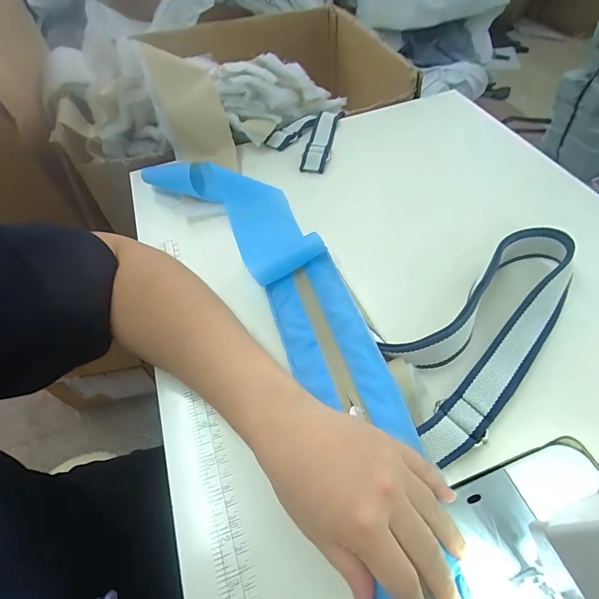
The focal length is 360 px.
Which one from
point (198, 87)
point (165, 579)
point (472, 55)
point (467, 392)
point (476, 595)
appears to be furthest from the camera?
point (472, 55)

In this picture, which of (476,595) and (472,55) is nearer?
(476,595)

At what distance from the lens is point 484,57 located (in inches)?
85.37

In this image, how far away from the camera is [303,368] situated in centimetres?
30.5

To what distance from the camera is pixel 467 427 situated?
10.57 inches

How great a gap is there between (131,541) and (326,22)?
936 millimetres

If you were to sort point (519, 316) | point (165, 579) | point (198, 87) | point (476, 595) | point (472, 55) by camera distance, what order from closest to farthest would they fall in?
1. point (476, 595)
2. point (519, 316)
3. point (165, 579)
4. point (198, 87)
5. point (472, 55)

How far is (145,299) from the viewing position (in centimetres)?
27.5

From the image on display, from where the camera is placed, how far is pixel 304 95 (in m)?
0.543

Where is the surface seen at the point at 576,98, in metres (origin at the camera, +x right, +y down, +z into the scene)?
(1.106, -0.802, 1.445)

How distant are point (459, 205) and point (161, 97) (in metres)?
0.437

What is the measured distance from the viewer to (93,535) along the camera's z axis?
0.390 meters

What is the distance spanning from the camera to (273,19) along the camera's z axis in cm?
73.2

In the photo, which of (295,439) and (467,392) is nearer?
(295,439)

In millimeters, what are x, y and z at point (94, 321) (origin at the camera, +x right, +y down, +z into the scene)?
(-171, 19, 303)

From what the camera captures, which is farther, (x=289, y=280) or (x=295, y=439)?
(x=289, y=280)

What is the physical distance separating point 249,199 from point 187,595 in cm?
37.8

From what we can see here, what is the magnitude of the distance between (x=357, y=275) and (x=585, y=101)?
59.40 inches

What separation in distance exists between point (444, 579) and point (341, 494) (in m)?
0.074

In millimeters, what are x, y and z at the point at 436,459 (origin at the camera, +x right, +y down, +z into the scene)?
(98, 114, 258)

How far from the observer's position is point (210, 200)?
18.06 inches

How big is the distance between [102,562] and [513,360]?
45.0cm

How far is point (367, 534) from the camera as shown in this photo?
0.622 feet
